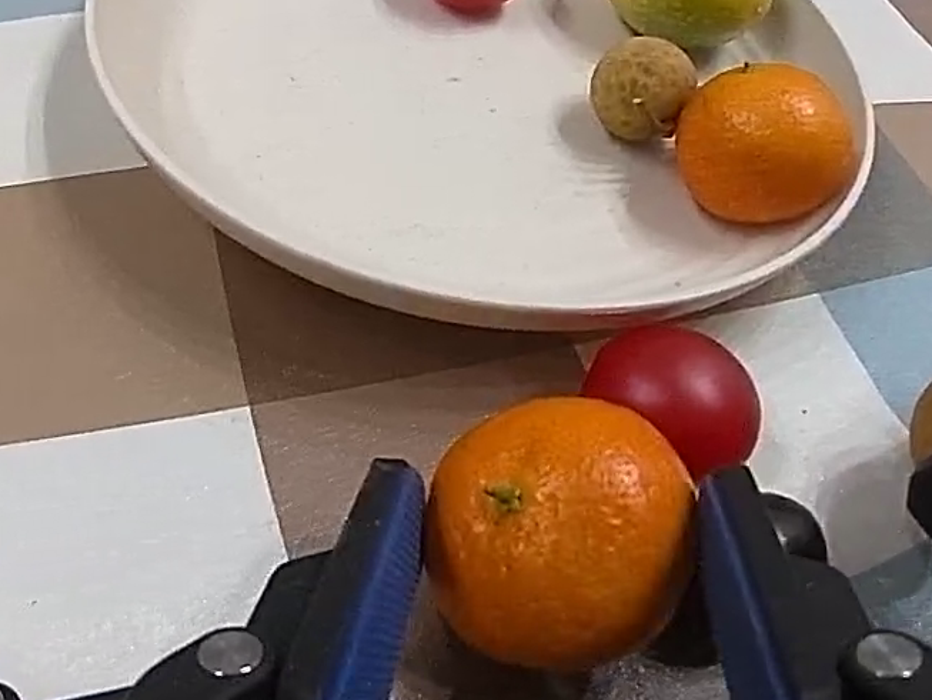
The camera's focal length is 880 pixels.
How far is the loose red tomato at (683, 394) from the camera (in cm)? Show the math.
Physical span: about 3.2 cm
Edges: (611, 340), (754, 447)
Apparent span = sqrt((754 - 611)^2 + (447 - 340)^2) = 179 px
Distance from the camera = focal length * physical span / apparent span = 880 * 3.2 / 179 = 15.7 cm
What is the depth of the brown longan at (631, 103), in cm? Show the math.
Physical span: about 2.7 cm
Edges: (612, 139), (666, 40)
Apparent span = sqrt((666 - 612)^2 + (139 - 40)^2) = 113 px
Distance from the camera = focal length * physical span / apparent span = 880 * 2.7 / 113 = 21.0 cm
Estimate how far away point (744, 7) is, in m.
0.23
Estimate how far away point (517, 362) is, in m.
0.17
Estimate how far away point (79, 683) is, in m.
0.11
